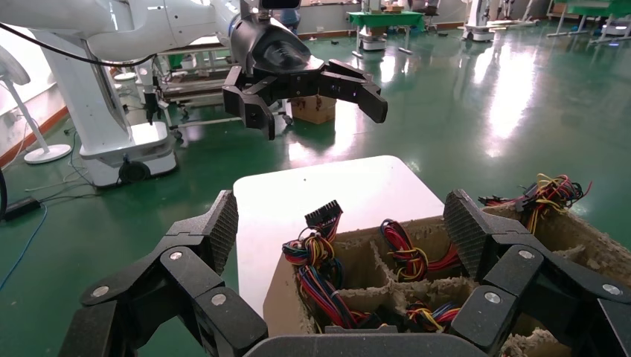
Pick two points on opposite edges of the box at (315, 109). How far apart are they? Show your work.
Real size: about 42.1 cm
Edges: (291, 109), (334, 109)
Apparent size = 334 - 291 = 43 px
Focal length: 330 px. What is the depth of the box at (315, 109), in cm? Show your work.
Depth = focal length * real size / apparent size = 330 * 42.1 / 43 = 323.1 cm
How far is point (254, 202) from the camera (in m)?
0.95
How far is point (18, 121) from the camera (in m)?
2.93
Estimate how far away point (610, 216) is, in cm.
194.6
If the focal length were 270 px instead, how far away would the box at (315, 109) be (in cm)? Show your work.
Depth = focal length * real size / apparent size = 270 * 42.1 / 43 = 264.3 cm
